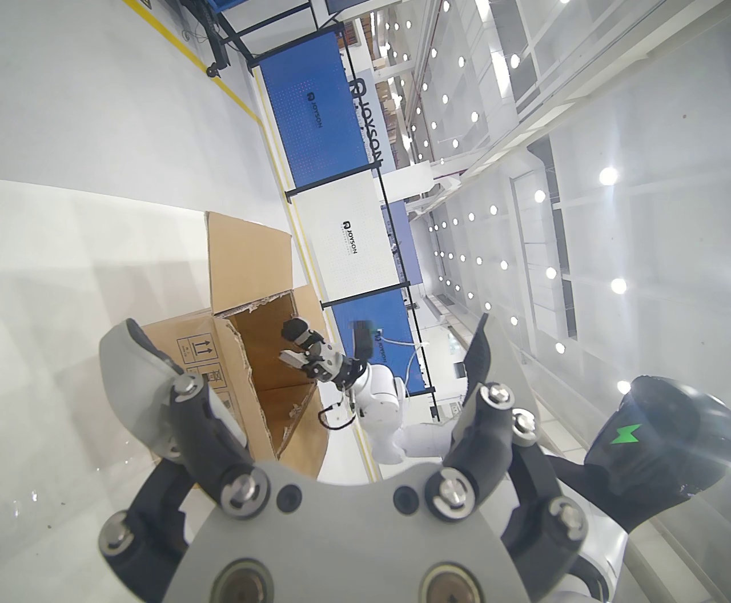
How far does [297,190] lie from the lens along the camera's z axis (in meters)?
3.103

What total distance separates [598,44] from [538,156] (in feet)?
6.004

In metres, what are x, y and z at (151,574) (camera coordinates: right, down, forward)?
(-0.044, 0.060, 0.055)

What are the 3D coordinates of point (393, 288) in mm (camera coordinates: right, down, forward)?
(529, -210, 3286)

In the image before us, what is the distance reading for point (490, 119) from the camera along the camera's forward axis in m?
4.810

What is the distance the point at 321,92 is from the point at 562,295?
5.048 m

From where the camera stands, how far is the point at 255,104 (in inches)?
114.75

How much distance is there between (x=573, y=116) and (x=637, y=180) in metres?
1.543

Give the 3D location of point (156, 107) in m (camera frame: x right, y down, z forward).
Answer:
(-1.042, -1.074, 1.391)

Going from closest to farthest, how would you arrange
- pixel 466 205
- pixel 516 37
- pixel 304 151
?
pixel 304 151 < pixel 516 37 < pixel 466 205

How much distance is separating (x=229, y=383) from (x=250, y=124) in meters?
3.144

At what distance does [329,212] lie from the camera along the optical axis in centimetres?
312.5

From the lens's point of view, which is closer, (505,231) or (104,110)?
(104,110)

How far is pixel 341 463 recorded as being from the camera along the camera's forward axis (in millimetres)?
2975

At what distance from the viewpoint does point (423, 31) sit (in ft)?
17.898

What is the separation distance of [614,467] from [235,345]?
654 mm

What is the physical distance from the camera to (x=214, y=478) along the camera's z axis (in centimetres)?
6.7

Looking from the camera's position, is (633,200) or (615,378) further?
(615,378)

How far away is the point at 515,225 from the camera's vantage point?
17.755 feet

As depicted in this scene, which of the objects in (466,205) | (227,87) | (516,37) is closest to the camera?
(227,87)

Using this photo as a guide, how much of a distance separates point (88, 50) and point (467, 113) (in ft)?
21.883

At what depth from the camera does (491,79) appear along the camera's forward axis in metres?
4.438

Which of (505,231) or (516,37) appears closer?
(516,37)
